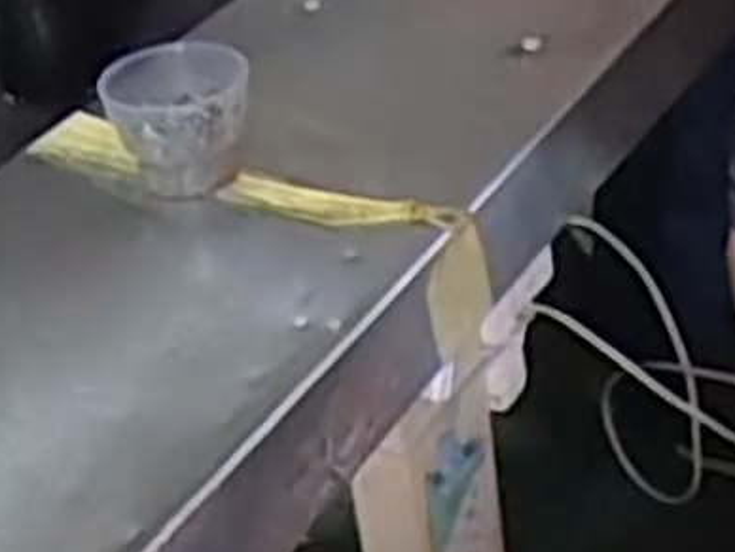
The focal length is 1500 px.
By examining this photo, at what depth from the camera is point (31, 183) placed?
2.246ft

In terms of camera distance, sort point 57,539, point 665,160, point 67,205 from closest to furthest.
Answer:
1. point 57,539
2. point 67,205
3. point 665,160

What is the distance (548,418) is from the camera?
1.56 metres

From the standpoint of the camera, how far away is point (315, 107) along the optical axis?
31.34 inches

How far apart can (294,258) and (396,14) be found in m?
0.25

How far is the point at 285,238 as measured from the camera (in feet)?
2.03

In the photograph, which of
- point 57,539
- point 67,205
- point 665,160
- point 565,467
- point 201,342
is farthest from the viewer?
point 565,467

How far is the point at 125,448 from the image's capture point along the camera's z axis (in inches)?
20.78

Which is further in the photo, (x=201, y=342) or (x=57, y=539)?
(x=201, y=342)

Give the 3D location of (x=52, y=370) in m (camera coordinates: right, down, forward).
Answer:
(-0.119, 0.035, 0.565)

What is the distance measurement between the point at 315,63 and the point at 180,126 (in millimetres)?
202

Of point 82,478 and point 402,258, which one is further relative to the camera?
point 402,258

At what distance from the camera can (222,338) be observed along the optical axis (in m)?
0.57

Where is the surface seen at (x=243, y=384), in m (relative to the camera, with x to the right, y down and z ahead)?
(-0.045, 0.039, 0.546)

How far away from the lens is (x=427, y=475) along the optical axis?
923mm

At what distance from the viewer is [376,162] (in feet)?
2.65

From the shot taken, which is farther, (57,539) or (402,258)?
(402,258)

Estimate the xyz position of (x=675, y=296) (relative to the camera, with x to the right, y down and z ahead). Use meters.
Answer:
(0.224, 0.015, 1.103)

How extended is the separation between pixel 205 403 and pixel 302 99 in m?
0.29

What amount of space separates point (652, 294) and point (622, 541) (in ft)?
2.13

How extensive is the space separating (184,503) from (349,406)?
0.09m

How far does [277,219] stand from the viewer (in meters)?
0.63

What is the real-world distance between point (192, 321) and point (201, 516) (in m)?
0.11
